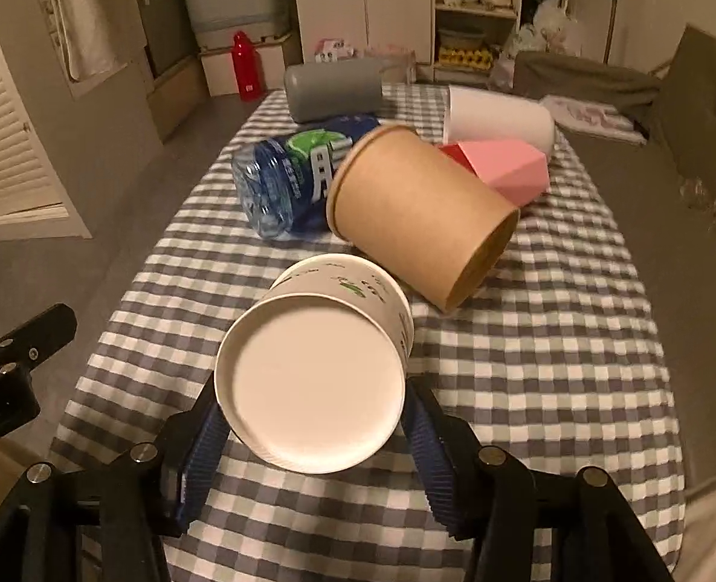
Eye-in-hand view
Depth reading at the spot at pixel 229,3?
Depth: 1.37 m.

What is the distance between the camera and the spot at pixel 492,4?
Estimated at 1.50 m.

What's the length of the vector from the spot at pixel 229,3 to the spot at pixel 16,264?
The distance is about 1.58 m.

